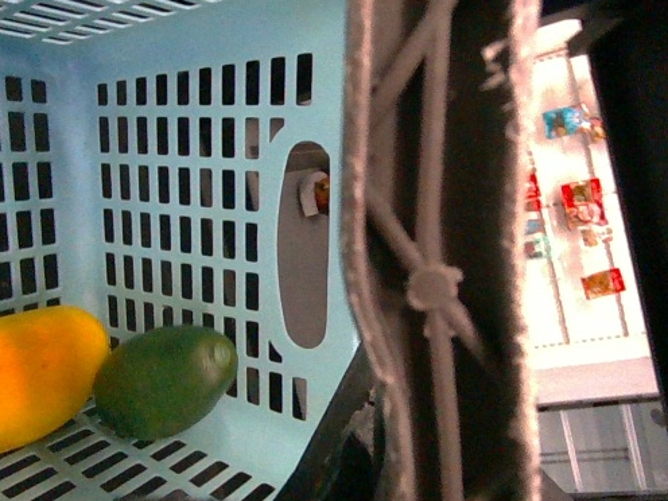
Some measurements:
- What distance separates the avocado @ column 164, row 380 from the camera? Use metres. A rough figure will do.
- approximately 0.28 m
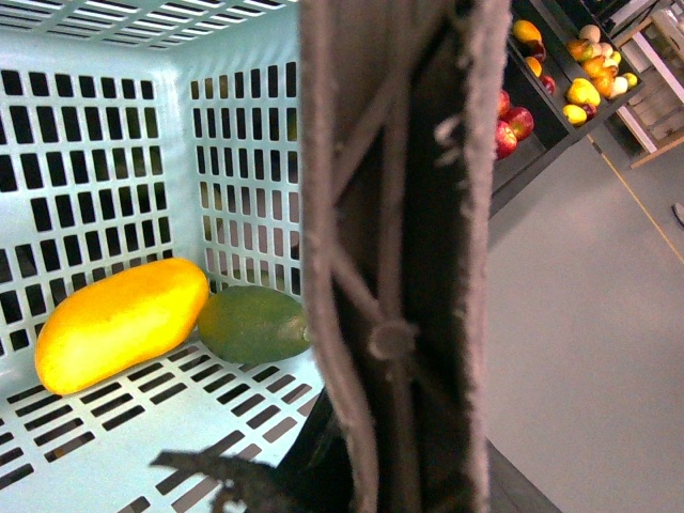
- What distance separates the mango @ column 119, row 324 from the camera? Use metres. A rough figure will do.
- approximately 0.27 m
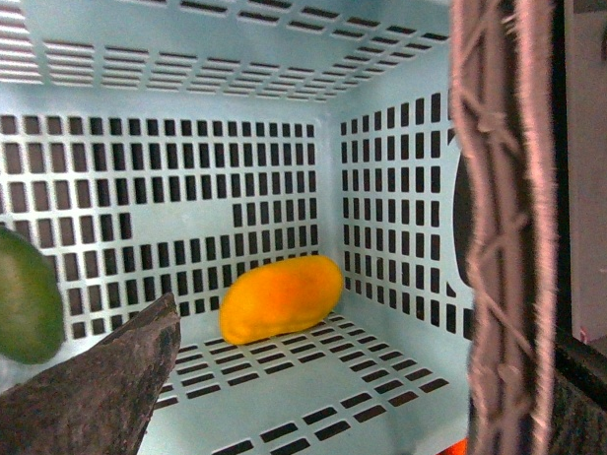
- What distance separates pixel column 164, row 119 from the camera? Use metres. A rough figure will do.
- approximately 0.32 m
